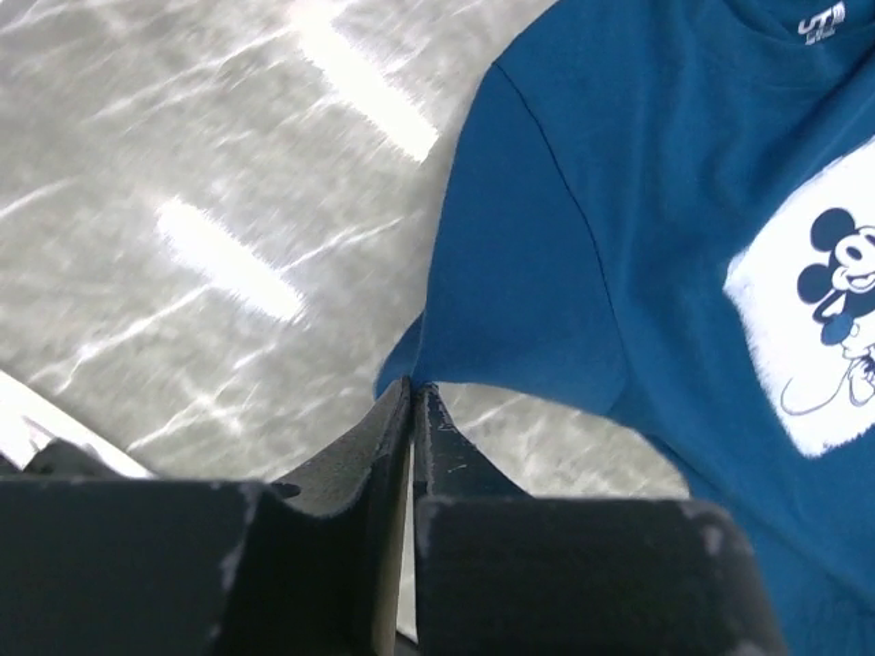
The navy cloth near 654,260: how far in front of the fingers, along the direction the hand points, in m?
0.155 metres.
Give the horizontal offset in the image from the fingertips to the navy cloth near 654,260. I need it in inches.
Right 5.3 inches.
